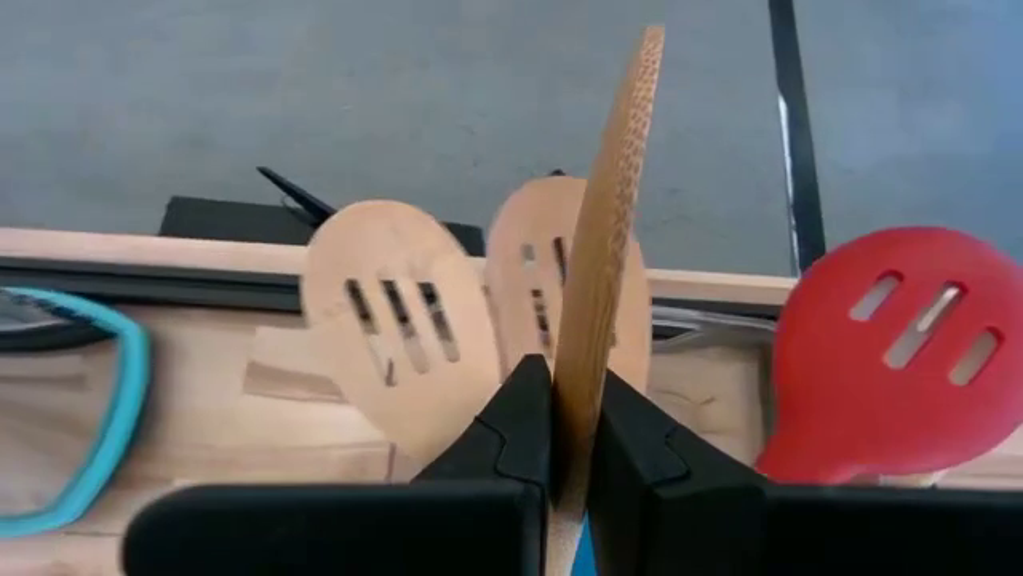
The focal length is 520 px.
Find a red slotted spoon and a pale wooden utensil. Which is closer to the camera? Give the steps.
Red slotted spoon: pixel (883, 415), depth ≈ 15.3 cm
Pale wooden utensil: pixel (395, 312), depth ≈ 19.1 cm
Depths: 15.3 < 19.1
Answer: red slotted spoon
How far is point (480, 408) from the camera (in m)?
0.198
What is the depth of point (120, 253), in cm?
31.5
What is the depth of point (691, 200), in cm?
134.2
